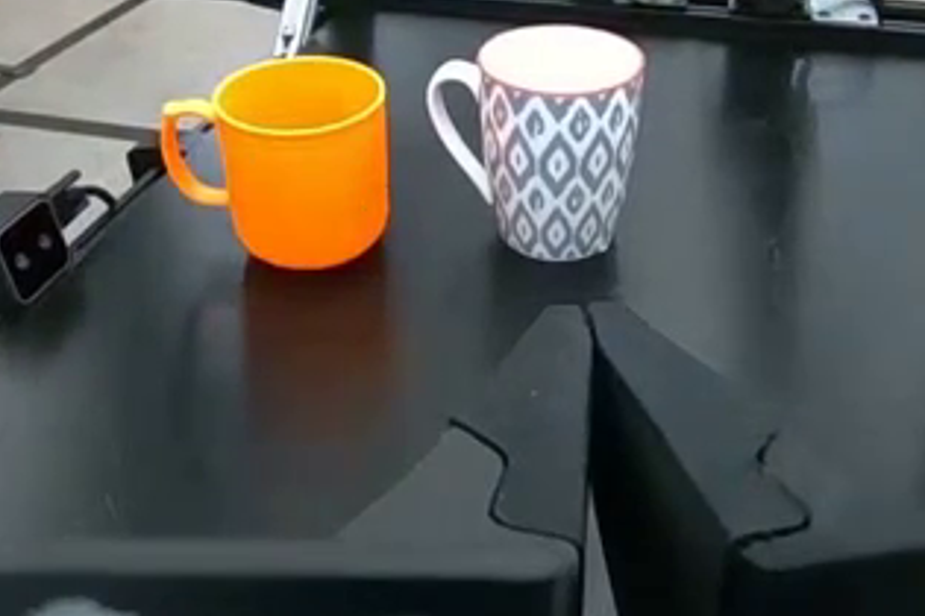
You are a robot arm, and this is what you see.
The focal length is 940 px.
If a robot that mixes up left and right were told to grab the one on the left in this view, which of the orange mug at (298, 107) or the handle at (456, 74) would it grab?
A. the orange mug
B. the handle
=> B
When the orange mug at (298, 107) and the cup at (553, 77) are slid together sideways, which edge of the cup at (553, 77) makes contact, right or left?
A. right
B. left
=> B
